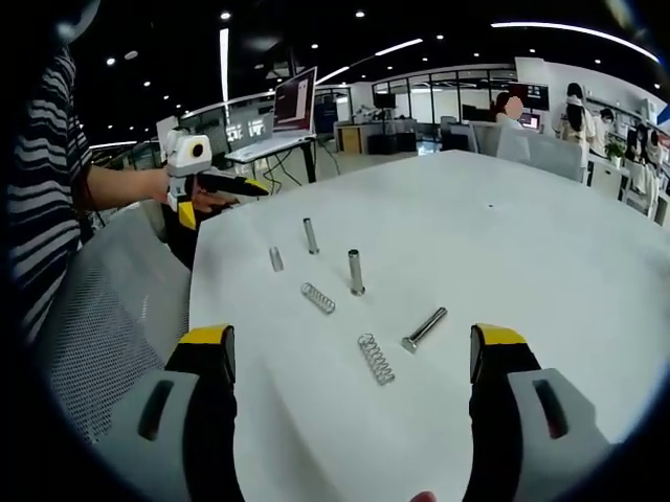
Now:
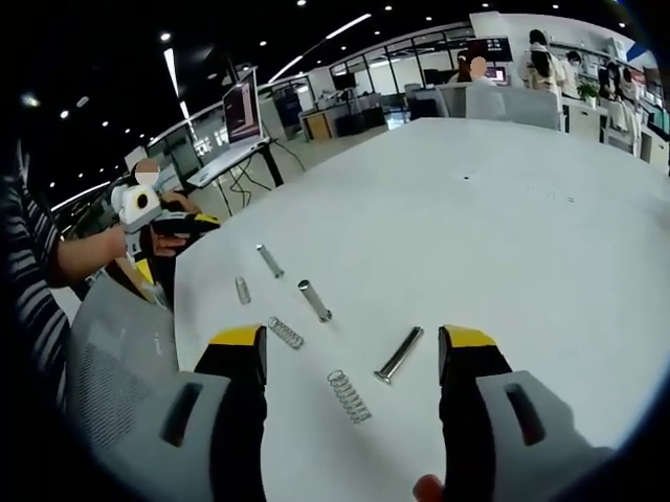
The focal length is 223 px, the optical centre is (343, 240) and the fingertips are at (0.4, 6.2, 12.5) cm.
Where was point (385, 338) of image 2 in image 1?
[413, 314]
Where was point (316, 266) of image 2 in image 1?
[358, 246]
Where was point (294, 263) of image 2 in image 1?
[330, 244]
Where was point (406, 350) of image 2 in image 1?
[431, 325]
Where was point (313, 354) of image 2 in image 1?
[344, 319]
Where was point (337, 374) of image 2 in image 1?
[368, 337]
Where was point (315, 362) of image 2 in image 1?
[346, 326]
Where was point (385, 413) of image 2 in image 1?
[408, 377]
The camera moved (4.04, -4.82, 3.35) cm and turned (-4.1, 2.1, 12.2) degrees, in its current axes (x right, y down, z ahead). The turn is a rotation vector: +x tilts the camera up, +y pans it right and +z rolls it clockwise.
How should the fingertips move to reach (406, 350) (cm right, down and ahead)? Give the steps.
In image 1: (431, 325)
Lens distortion: too large to triangulate
Estimated depth ~ 17.9 cm
Right of the camera ~ 5.7 cm
Down from the camera ~ 10.1 cm
Offset = (right, down, depth) - fingertips = (5.7, 10.1, 17.9) - (0.4, 6.2, 12.5) = (5.3, 3.9, 5.4) cm
Between the fingers? no
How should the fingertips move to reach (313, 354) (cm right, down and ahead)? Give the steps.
In image 1: (344, 319)
Lens distortion: too large to triangulate
Estimated depth ~ 20.6 cm
Right of the camera ~ -3.1 cm
Down from the camera ~ 11.7 cm
Offset = (right, down, depth) - fingertips = (-3.1, 11.7, 20.6) - (0.4, 6.2, 12.5) = (-3.5, 5.5, 8.1) cm
Between the fingers? no
